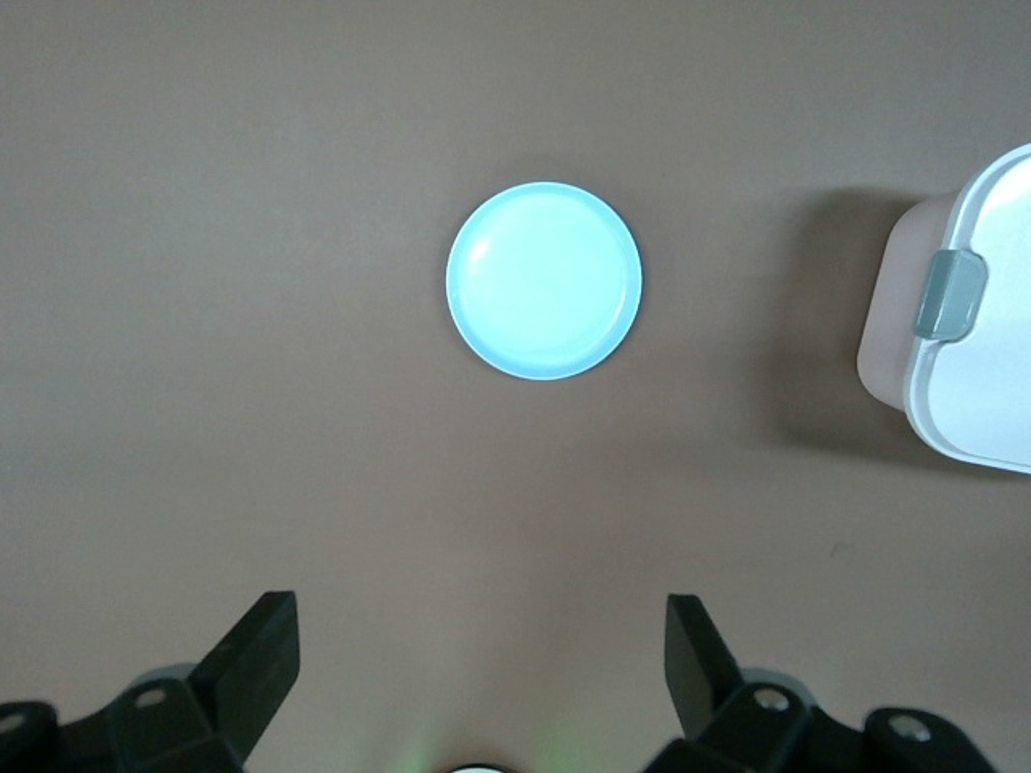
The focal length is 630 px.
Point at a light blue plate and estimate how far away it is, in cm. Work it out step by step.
Pixel: (545, 261)
Endpoints: (543, 182), (543, 379)
Apparent size = 379 - 182 = 197 px
Physical size ≈ 18.6 cm
Depth = focal length × physical size / apparent size = 630 × 18.6 / 197 = 59.5 cm
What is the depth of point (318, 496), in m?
0.660
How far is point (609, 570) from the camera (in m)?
0.665
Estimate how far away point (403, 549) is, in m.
0.668
